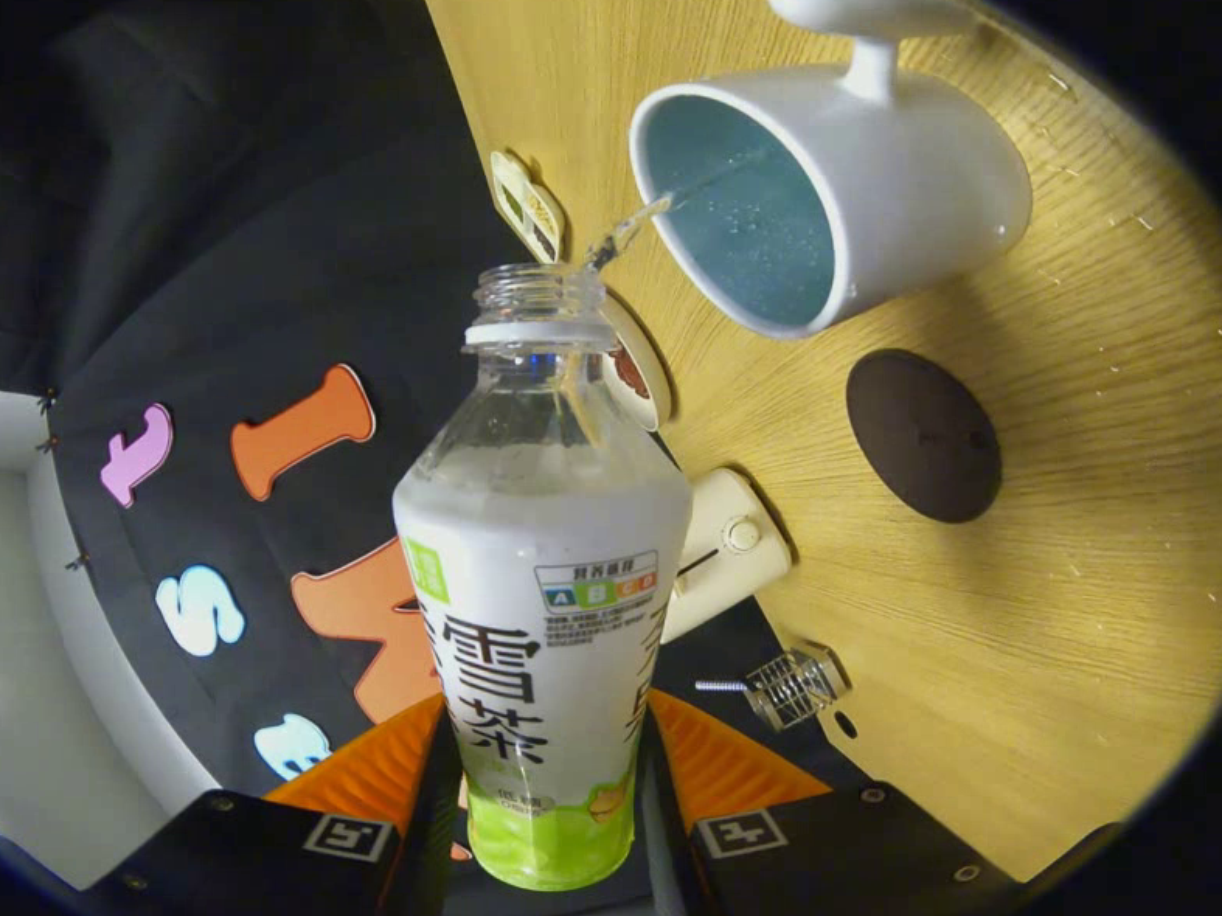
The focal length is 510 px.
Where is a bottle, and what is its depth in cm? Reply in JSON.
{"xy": [539, 502], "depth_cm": 8.2}
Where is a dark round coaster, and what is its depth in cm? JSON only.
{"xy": [918, 419], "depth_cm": 18.2}
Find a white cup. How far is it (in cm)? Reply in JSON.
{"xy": [878, 191], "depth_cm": 5.7}
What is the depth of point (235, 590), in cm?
77.3
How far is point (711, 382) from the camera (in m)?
0.383
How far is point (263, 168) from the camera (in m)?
0.743
